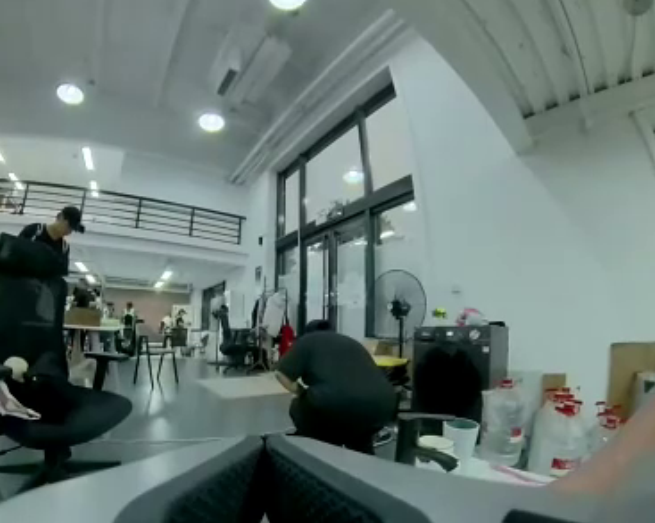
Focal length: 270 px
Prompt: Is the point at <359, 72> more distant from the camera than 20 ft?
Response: No.

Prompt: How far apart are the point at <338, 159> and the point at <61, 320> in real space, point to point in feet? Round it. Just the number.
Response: 16

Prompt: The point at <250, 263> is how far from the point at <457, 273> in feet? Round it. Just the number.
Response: 16

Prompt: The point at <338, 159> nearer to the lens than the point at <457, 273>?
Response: No.

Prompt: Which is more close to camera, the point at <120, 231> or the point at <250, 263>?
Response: point at <120, 231>

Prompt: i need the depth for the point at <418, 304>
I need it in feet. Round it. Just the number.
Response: 10

